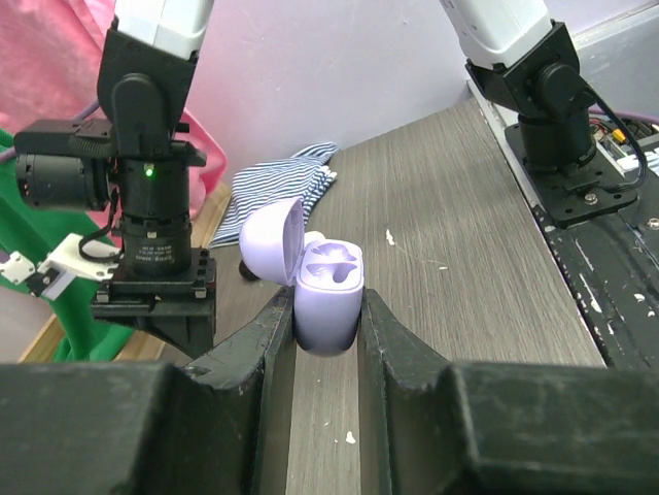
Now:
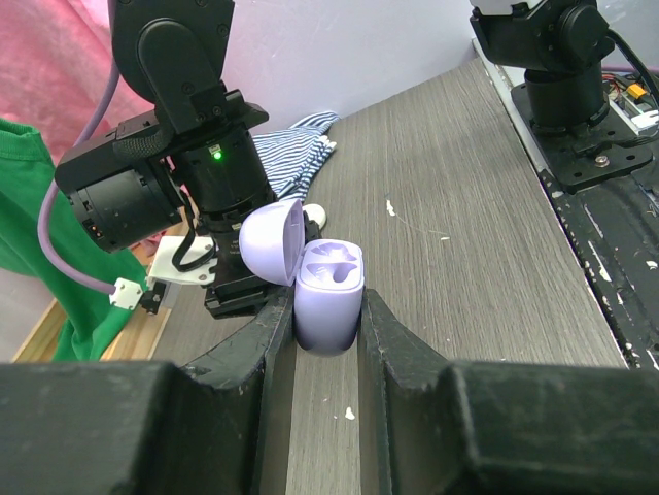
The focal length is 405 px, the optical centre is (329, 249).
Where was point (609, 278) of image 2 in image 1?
[599, 310]
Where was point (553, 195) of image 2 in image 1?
[546, 229]
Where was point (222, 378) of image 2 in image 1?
on the gripper
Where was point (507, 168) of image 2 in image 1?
[501, 202]
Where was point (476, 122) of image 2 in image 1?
[472, 158]
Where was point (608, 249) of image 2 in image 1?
[598, 281]
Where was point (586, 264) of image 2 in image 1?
[578, 295]
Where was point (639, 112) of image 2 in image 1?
[624, 155]
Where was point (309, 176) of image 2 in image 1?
[310, 205]
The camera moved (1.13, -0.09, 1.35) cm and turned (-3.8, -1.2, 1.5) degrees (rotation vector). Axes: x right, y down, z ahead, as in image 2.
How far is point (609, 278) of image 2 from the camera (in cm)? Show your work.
Same point in image 1: (599, 310)
Lens distortion: small
With the camera's turn undone = (599, 310) rotated by (3.8, 1.2, -1.5) degrees = (611, 276)
Shift in x = 611 - 609 = 2 px, too small to triangulate
Estimated depth ≈ 28.6 cm
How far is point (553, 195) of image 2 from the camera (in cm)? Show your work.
Same point in image 1: (546, 229)
Lens distortion: small
With the camera's turn undone = (546, 229) rotated by (3.8, 1.2, -1.5) degrees = (557, 196)
Shift in x = 557 - 553 = 4 px, too small to triangulate
Estimated depth ≈ 36.0 cm
